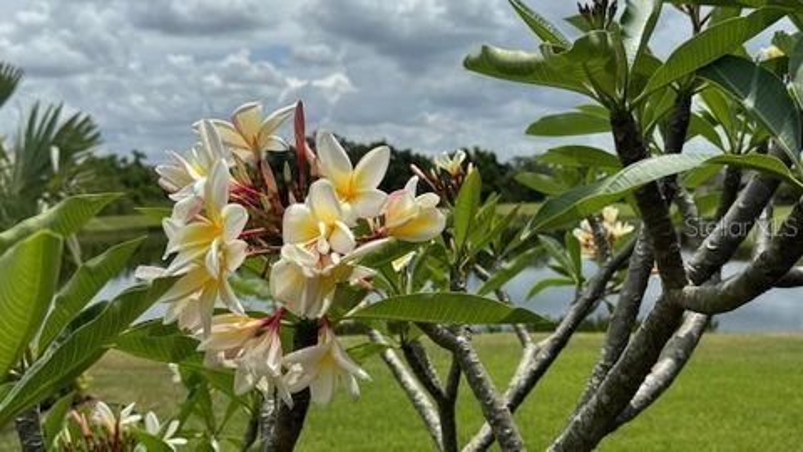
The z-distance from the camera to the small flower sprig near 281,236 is 4.6 feet.
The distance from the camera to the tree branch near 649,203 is 4.7 feet.
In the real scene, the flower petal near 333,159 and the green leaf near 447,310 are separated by 0.5 feet, point to point.
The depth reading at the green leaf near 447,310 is 4.5 feet.
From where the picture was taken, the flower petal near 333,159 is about 4.6 feet away.
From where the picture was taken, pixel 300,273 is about 4.3 feet away.
